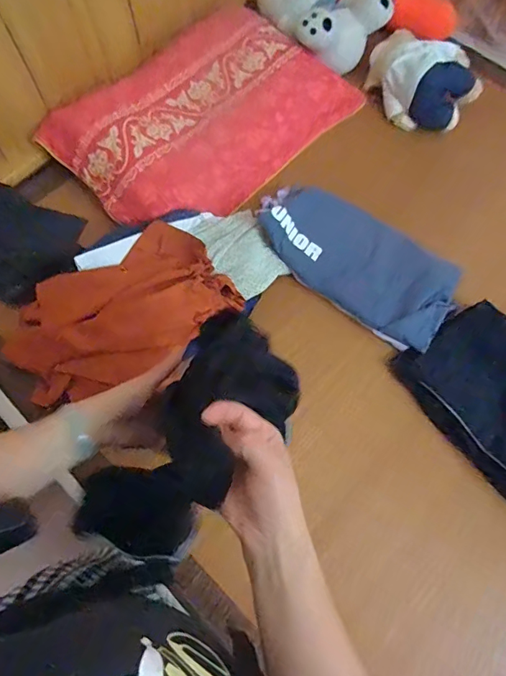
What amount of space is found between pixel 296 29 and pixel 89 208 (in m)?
0.64

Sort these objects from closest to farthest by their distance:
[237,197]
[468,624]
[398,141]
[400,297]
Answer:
[468,624] < [400,297] < [237,197] < [398,141]

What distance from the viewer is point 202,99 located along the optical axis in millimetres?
1004

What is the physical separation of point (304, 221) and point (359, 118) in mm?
386

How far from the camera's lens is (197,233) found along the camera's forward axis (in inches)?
35.71

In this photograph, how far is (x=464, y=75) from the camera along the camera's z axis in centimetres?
104.8

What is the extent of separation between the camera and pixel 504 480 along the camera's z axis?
2.593 feet

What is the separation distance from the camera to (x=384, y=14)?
1.08 metres

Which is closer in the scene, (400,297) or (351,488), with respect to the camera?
(351,488)

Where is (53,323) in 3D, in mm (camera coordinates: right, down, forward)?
(-358, -27, 799)

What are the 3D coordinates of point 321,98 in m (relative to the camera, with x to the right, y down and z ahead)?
(0.153, -0.538, 1.039)

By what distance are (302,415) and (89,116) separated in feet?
2.43

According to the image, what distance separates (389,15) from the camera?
3.576 ft

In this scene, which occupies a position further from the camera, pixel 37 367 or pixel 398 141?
pixel 398 141

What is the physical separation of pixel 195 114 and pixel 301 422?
2.270 feet

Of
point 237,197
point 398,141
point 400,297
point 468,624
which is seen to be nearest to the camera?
point 468,624

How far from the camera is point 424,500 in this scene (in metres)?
0.80

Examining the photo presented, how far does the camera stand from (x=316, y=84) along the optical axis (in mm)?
1035

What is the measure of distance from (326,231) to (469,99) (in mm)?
493

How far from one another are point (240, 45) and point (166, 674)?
3.885 ft

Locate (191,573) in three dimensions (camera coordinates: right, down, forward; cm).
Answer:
(-10.1, 38.2, 73.2)

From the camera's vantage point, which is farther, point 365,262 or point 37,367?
point 365,262

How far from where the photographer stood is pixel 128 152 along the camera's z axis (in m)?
0.92
